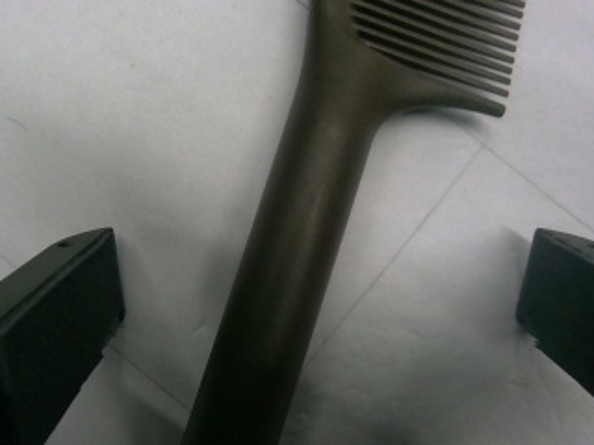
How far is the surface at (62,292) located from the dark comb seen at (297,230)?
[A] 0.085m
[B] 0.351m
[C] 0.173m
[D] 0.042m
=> D
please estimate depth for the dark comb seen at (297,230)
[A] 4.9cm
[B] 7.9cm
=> B
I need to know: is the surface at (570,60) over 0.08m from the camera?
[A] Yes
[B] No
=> A
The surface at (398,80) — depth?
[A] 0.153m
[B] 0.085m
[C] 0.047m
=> B
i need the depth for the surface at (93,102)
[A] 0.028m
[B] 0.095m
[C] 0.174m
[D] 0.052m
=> B
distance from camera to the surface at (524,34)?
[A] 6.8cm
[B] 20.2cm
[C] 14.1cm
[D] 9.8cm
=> D
